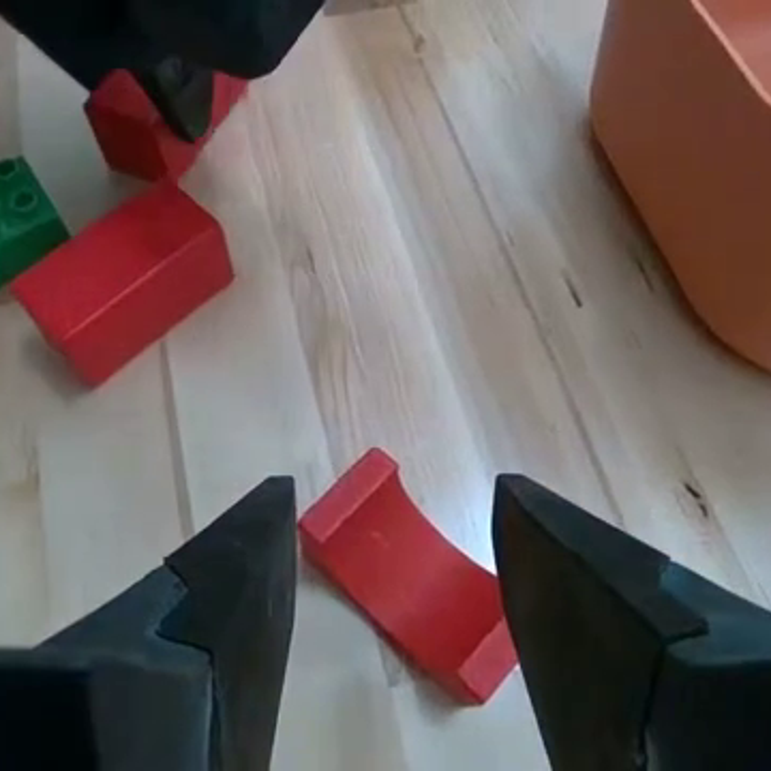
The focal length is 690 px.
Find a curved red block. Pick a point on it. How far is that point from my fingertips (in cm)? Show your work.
Where the fingertips would meet: at (388, 510), depth ~ 10.9 cm
Curved red block: at (407, 568), depth ~ 18.7 cm
Forward = object depth - fingertip depth = 18.7 - 10.9 = 7.8 cm
Right of the fingertips ~ 1.3 cm
Down from the fingertips ~ 2.9 cm
Distance = sqrt(forward**2 + right**2 + down**2) = sqrt(7.8**2 + 1.3**2 + 2.9**2) = 8.4 cm
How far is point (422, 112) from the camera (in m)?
0.271
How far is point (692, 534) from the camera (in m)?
0.198
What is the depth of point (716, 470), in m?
0.206
